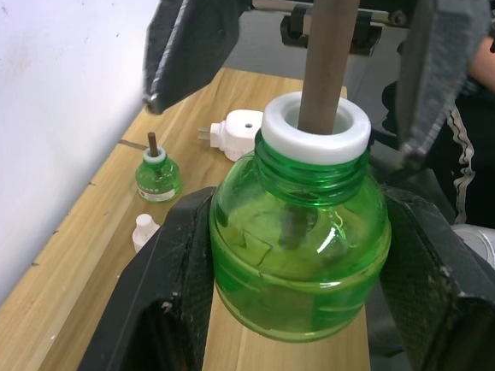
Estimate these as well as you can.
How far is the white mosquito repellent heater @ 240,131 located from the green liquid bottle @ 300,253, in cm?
roughly 29.9 cm
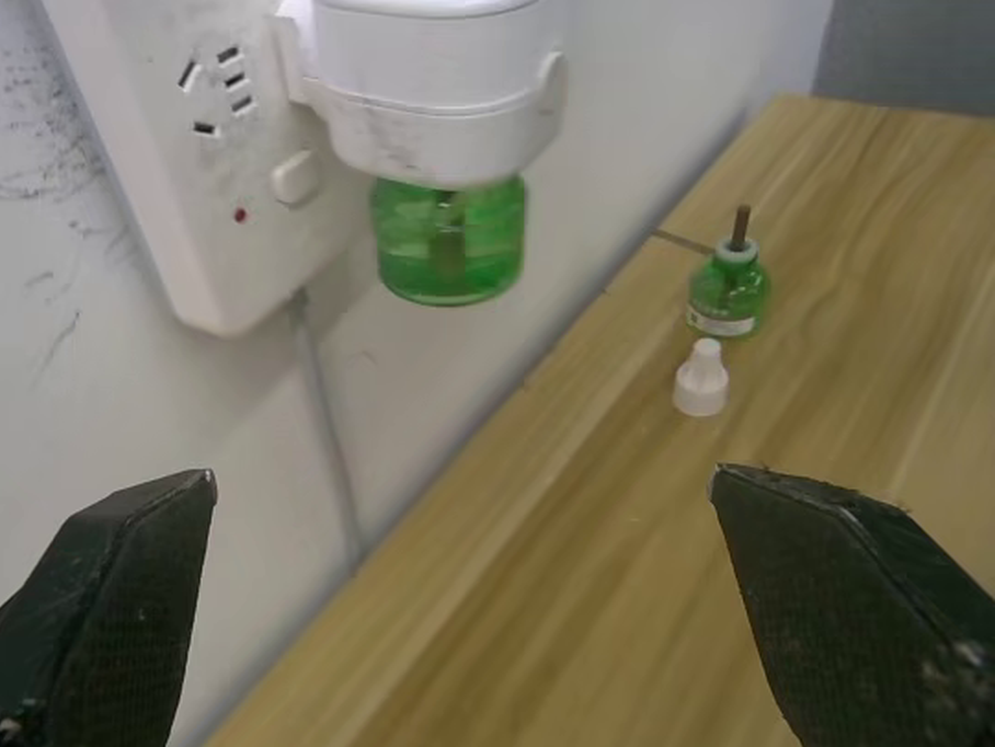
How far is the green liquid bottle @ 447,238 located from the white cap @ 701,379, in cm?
roughly 24.4 cm
